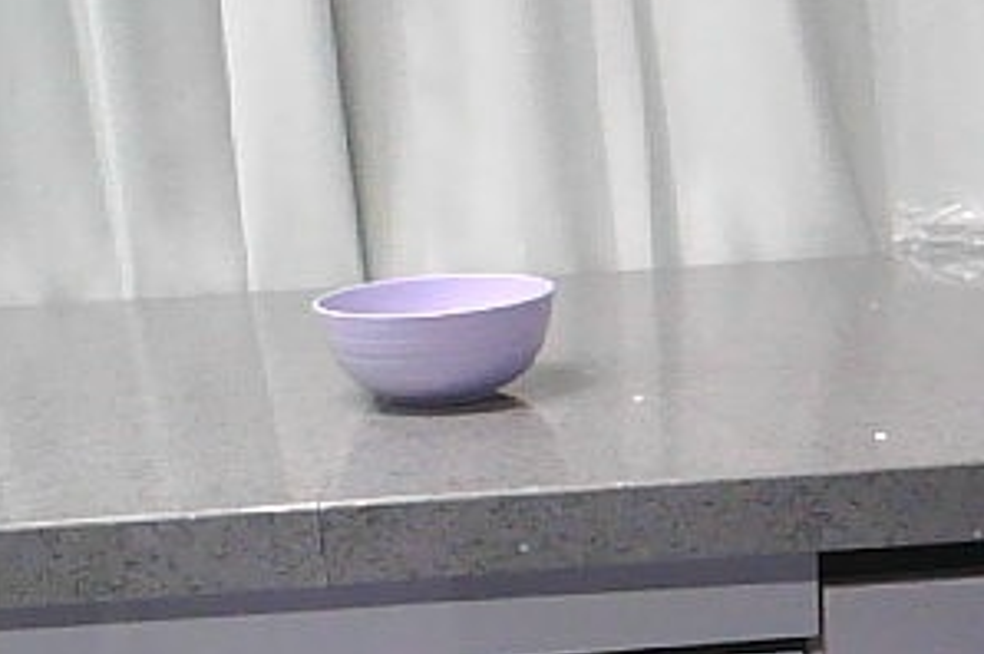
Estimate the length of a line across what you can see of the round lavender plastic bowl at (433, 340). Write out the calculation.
True size: about 11.2 cm
Endpoints: (331, 340), (543, 340)
Apparent size = 543 - 331 = 212 px
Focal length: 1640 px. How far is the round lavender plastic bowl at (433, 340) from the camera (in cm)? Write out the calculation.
Distance from the camera = focal length * true size / apparent size = 1640 * 11.2 / 212 = 86.6 cm
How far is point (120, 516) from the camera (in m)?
0.74
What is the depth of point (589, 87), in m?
1.31
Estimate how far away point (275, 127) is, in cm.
129.4
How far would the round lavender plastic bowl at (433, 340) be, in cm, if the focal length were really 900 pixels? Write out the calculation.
Distance from the camera = focal length * true size / apparent size = 900 * 11.2 / 212 = 47.5 cm
